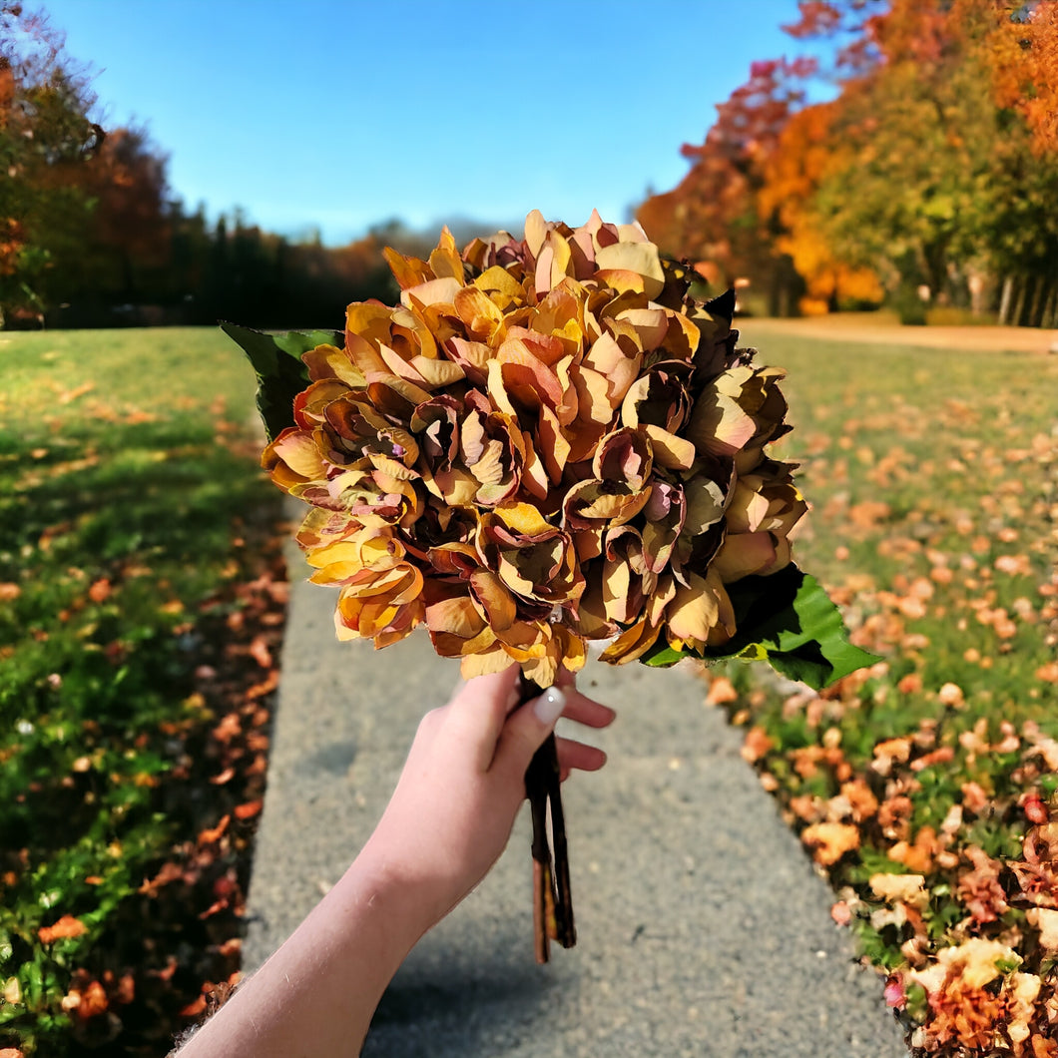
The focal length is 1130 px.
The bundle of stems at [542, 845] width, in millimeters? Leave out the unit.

20

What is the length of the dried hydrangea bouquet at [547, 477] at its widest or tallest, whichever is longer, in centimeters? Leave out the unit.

32.5

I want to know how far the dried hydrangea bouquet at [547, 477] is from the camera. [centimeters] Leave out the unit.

51.9

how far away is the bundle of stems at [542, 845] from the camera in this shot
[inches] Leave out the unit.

27.1

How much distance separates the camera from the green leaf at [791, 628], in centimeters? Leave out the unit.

54.7

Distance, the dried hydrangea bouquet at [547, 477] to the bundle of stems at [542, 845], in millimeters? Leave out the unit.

274

